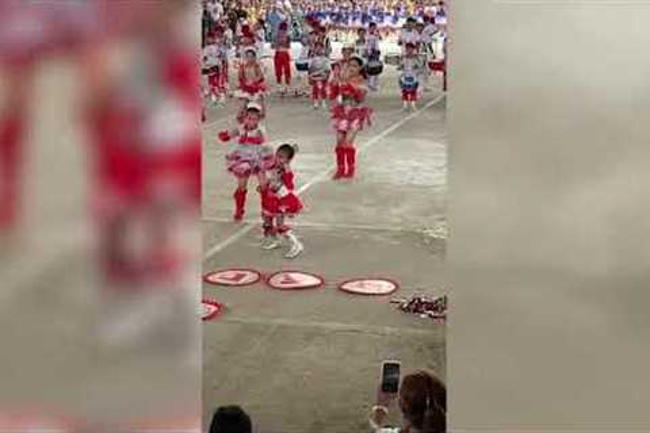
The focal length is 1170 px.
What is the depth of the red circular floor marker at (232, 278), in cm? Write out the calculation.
Edges: (203, 277), (261, 277)
Physical span parallel to the image plane: about 31.5 cm
Apparent span = 261 - 203 = 58 px
Distance = focal length * physical span / apparent span = 1170 * 31.5 / 58 = 635.4 cm
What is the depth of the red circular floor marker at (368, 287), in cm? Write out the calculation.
Edges: (338, 286), (398, 286)
Physical span parallel to the image plane: about 31.7 cm
Apparent span = 398 - 338 = 60 px
Distance = focal length * physical span / apparent span = 1170 * 31.7 / 60 = 618.1 cm
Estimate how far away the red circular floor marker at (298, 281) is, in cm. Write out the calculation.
Edges: (266, 280), (323, 280)
Physical span parallel to the image plane: about 30.9 cm
Apparent span = 323 - 266 = 57 px
Distance = focal length * physical span / apparent span = 1170 * 30.9 / 57 = 634.3 cm
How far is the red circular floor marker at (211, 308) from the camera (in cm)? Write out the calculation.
Edges: (207, 298), (207, 320)
Physical span parallel to the image plane: about 10.8 cm
Apparent span = 320 - 298 = 22 px
Distance = focal length * physical span / apparent span = 1170 * 10.8 / 22 = 574.4 cm
